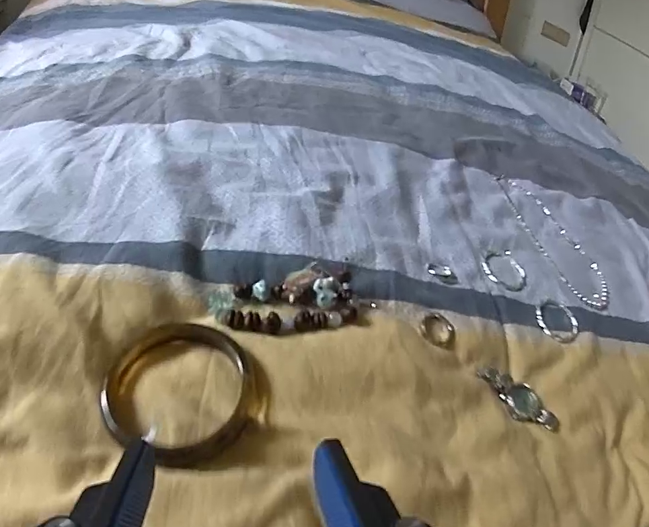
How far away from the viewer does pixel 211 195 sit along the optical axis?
28.7 centimetres

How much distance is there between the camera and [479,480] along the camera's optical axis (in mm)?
176

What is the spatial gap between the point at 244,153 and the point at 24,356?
0.779ft

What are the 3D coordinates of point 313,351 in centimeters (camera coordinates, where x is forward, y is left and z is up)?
(21.0, 0.6, -4.5)

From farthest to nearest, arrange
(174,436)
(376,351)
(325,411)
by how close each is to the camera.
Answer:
(376,351), (325,411), (174,436)

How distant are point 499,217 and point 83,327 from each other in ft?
1.13

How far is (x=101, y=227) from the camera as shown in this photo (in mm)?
245

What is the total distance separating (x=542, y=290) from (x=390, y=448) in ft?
0.66

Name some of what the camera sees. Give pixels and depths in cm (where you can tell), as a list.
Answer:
- beaded bracelet (295, 302)
- striped bed (174, 171): 30.1 cm
- brown bangle (184, 403)

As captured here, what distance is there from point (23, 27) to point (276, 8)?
721 millimetres

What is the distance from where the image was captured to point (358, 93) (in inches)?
20.22

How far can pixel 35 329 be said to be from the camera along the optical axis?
0.17 m

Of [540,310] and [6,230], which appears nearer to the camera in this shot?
[6,230]

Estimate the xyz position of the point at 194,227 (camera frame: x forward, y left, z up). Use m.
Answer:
(0.259, 0.083, 0.025)

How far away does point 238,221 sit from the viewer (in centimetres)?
27.1

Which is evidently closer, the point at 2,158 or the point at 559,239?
the point at 2,158

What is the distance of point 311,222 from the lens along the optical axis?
0.28m

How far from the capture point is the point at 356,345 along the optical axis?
21.9 centimetres
